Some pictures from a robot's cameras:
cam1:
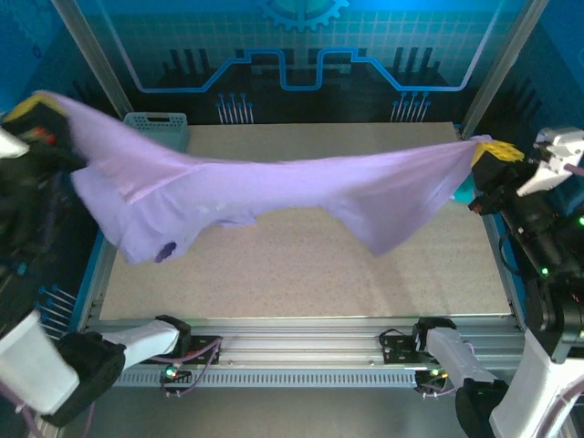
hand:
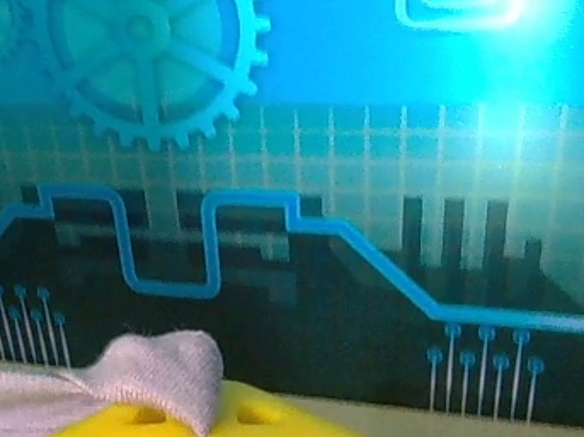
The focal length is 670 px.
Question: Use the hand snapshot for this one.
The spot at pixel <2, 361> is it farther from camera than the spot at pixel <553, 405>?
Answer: Yes

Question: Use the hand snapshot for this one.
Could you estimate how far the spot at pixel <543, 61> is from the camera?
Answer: 65.8 centimetres

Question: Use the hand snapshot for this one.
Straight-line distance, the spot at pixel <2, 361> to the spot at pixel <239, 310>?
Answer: 39.8 centimetres

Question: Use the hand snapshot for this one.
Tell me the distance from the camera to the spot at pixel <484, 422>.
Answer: 86.0 centimetres

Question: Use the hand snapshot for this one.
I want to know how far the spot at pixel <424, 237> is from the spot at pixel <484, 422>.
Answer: 25.7 centimetres

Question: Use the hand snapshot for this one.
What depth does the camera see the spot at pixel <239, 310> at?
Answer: 85.6 centimetres

